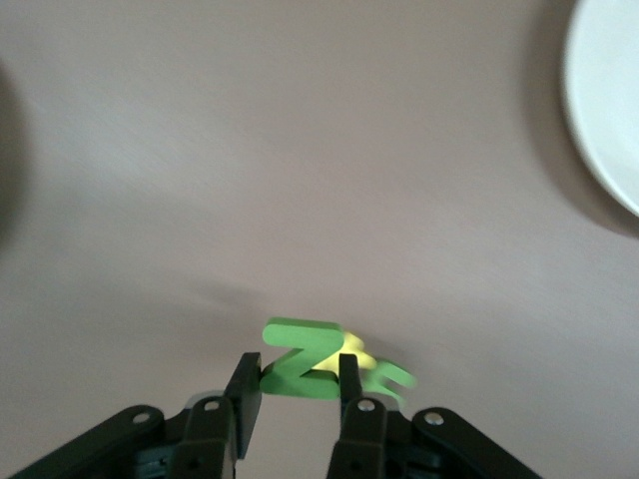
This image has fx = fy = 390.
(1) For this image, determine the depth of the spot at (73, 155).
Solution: 229 millimeters
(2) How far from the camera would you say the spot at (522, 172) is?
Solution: 238 millimeters
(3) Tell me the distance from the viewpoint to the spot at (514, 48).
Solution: 236 millimeters
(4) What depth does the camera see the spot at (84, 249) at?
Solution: 230 millimeters
